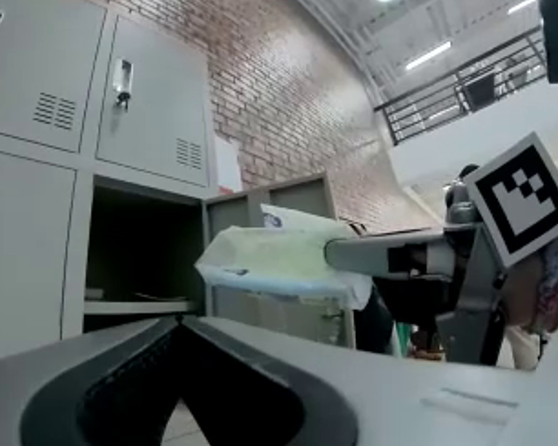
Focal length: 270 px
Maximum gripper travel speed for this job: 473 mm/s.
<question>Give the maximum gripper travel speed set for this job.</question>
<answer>473 mm/s</answer>
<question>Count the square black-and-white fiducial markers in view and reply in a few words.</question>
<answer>One marker</answer>
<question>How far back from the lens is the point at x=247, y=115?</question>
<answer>60.9 inches.</answer>
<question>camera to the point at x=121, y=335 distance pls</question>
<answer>3.2 inches.</answer>
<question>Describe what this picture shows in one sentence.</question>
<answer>A gripper holds a pale green and white packet in front of grey metal lockers, one of which is open, with a brick wall behind and a railed upper level to the right.</answer>
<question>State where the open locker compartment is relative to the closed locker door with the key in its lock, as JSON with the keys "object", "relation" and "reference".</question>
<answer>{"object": "open locker compartment", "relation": "under", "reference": "closed locker door with the key in its lock"}</answer>
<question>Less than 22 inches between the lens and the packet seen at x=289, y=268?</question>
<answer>Yes.</answer>
